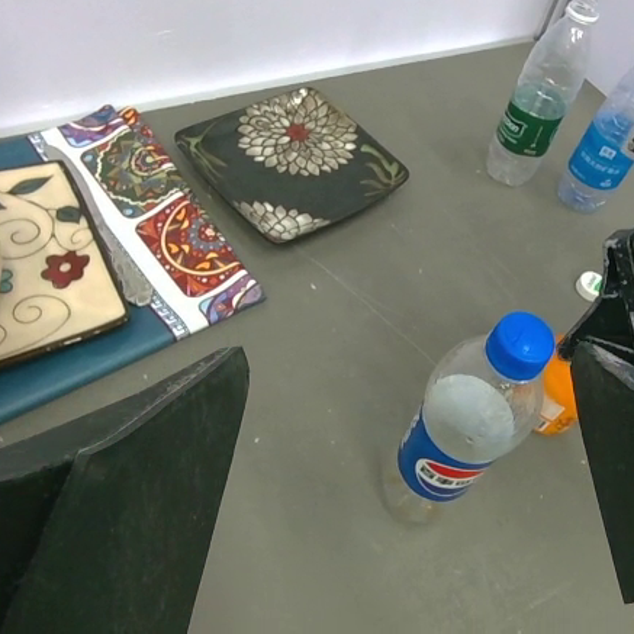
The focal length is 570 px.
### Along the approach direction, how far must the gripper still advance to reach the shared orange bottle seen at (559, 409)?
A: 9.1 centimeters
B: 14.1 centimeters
B: 14.1 centimeters

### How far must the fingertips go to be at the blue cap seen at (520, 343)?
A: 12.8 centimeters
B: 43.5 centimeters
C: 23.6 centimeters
A: 12.8 centimeters

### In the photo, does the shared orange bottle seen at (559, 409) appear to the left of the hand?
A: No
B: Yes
A: No

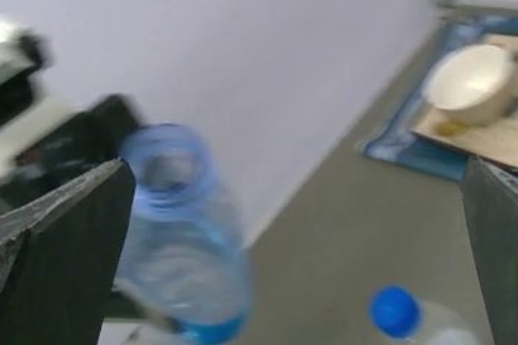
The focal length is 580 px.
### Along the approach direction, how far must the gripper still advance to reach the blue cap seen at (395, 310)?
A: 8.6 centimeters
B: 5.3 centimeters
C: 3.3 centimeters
B: 5.3 centimeters

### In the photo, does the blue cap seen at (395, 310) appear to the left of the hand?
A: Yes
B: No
B: No

